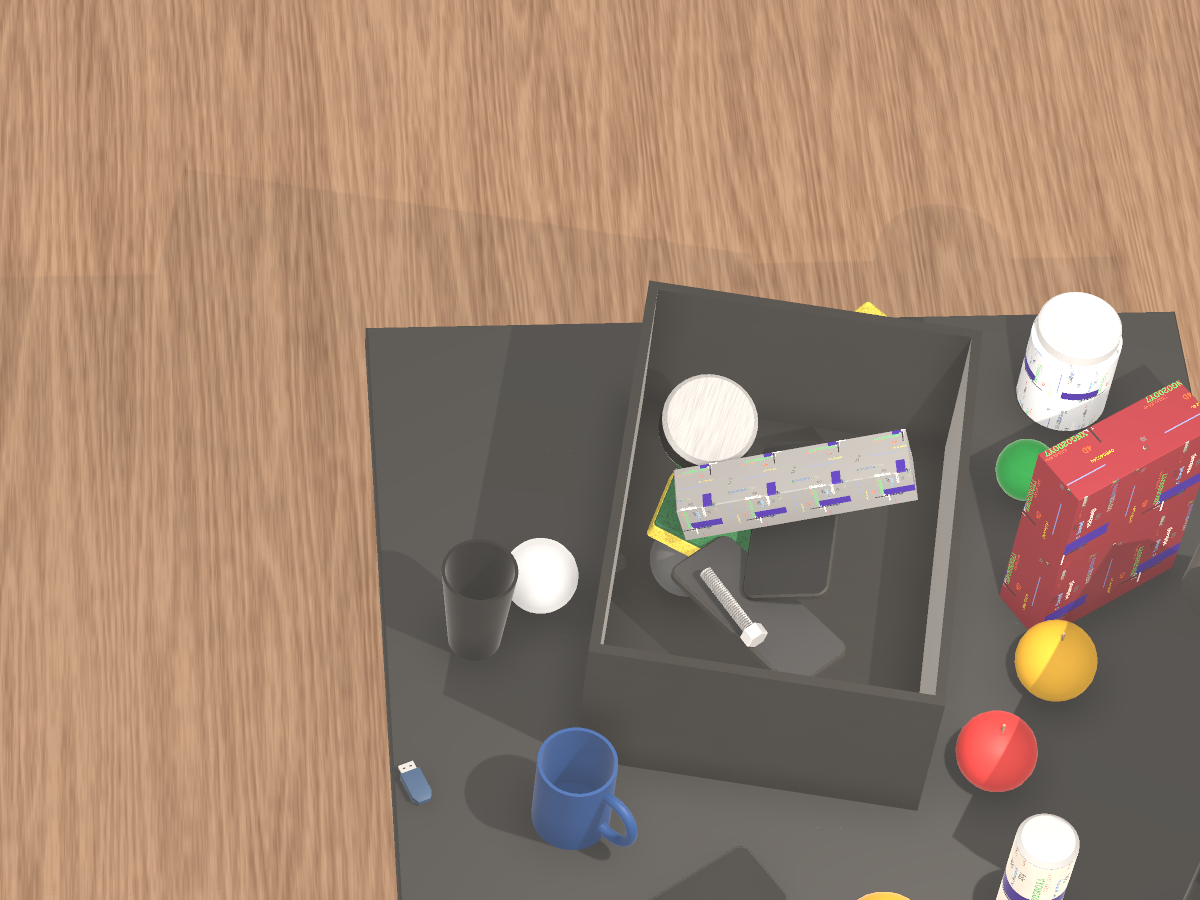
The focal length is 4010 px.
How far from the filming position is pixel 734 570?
348.4cm

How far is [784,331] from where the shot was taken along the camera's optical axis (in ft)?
11.79

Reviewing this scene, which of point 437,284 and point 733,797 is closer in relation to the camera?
point 733,797

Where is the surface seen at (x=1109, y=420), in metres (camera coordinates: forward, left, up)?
(3.458, -0.439, 0.025)

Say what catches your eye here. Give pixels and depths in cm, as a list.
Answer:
- box (1106, 509): 345.4 cm

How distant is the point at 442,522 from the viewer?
11.853ft

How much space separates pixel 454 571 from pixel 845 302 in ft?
3.93

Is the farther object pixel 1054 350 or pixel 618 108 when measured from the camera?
pixel 618 108

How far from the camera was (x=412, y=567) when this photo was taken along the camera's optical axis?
3.58 meters

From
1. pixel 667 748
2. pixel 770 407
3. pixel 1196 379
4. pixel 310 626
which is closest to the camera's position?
pixel 667 748

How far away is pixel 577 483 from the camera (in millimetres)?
3649

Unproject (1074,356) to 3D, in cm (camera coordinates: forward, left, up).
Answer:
(363.2, -43.0, 8.5)

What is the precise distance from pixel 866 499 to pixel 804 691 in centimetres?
20.4

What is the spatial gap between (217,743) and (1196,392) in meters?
1.19

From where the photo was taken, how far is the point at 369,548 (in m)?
4.33

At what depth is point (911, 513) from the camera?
3.65m

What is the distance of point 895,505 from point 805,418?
0.12 metres

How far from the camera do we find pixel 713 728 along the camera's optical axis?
3.41 meters
